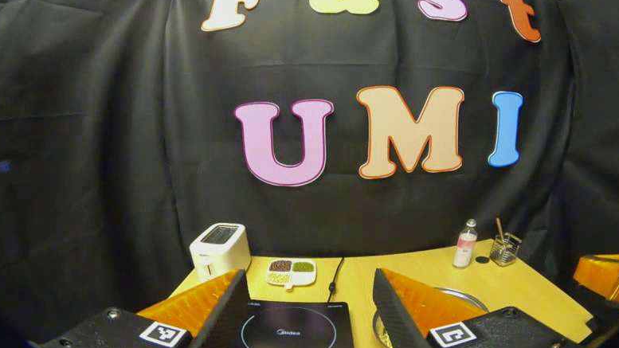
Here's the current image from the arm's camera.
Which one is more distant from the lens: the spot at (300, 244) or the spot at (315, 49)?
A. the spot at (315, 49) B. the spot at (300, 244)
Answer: B
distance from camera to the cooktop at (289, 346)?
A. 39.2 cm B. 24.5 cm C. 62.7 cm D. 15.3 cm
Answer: A
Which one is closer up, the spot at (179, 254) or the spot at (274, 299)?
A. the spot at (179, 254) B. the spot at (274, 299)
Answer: B
